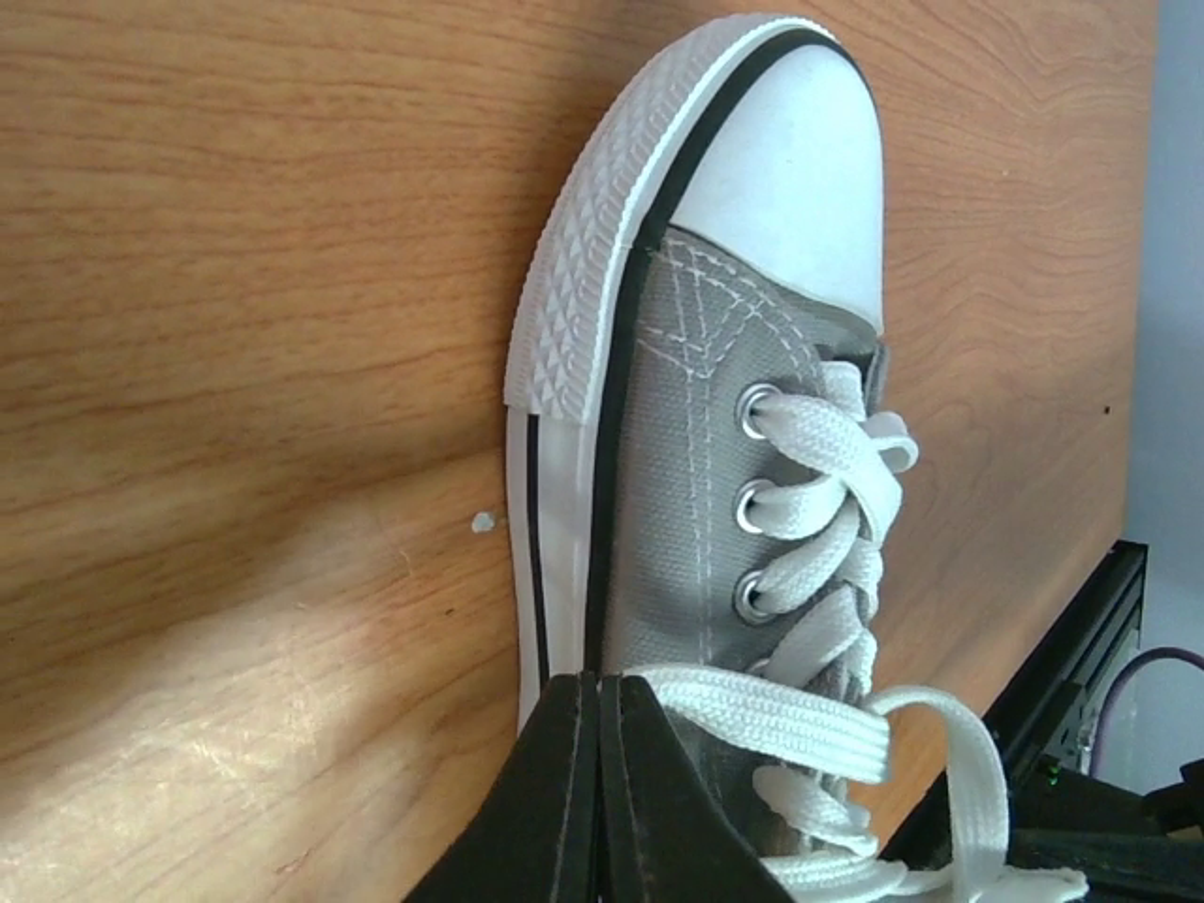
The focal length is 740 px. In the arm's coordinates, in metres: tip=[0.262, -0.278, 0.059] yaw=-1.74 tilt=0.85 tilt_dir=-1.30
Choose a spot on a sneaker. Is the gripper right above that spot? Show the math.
Sneaker: pixel (704, 452)
Where the gripper would land: (406, 631)
Offset right in the image ≈ 0.030 m
Offset up in the image ≈ 0.033 m
Image right, in the arm's axes = (cos(yaw), sin(yaw)) = (cos(-1.74), sin(-1.74)) = (-0.168, -0.986)
Image up, in the arm's axes = (-sin(yaw), cos(yaw)) = (0.986, -0.168)
Move = offset right · image right + offset up · image up = 0.030 · (-0.168, -0.986) + 0.033 · (0.986, -0.168) = (0.027, -0.035) m
New position = tip + move = (0.262, -0.278) + (0.027, -0.035) = (0.289, -0.313) m
Length of the move = √(0.027² + (-0.035)²) = 0.044 m
Lined up (within 0.02 m)? 0.044 ≥ 0.02, so no
